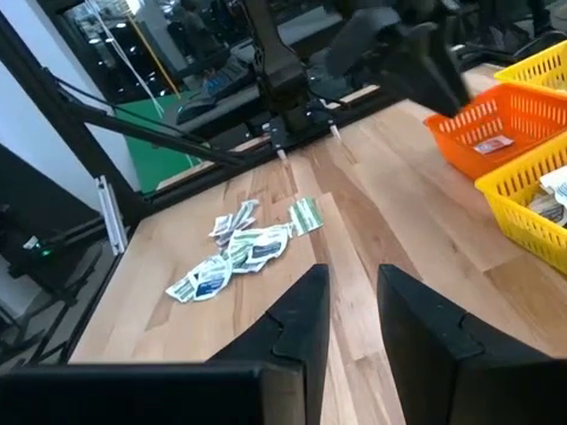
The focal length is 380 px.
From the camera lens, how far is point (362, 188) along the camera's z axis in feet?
1.659

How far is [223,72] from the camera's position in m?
1.119

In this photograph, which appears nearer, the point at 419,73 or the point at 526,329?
the point at 526,329

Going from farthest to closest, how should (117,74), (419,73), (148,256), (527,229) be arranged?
(117,74) → (148,256) → (419,73) → (527,229)

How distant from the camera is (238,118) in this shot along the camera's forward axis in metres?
1.048

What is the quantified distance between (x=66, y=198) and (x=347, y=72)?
352.1cm

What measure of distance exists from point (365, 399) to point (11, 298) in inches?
132.79

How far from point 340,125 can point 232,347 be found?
2.283ft

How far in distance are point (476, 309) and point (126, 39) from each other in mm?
4080

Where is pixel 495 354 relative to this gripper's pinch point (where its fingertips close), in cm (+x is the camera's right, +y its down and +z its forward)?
(1.1, 0.3, -5.2)

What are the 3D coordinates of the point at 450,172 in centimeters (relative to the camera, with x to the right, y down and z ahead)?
(20.0, -4.7, 44.1)

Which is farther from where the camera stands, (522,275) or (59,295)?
(59,295)

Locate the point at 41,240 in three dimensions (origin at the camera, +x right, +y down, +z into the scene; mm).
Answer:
(-499, 58, 841)

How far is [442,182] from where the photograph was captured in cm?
43.4

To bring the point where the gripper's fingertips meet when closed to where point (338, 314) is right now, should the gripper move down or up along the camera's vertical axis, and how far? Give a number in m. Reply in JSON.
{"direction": "down", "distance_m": 0.073}

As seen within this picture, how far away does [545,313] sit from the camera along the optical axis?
25.0 cm

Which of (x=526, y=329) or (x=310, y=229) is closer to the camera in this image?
(x=526, y=329)

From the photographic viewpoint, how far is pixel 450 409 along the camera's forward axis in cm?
5.8

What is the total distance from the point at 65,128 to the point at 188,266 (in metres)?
0.344

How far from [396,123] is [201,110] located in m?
0.624

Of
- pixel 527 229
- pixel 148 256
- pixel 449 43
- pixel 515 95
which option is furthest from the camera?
pixel 148 256

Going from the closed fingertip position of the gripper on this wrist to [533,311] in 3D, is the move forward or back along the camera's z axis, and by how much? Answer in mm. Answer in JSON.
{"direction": "forward", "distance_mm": 149}

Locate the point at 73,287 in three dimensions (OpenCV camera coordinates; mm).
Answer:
(-1590, 573, 3064)

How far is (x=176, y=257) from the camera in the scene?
57.7 cm

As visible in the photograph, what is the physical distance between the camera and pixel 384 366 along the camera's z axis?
277 mm

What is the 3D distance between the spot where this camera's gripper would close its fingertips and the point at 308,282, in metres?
0.023

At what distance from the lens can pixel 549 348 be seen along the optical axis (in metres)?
0.231
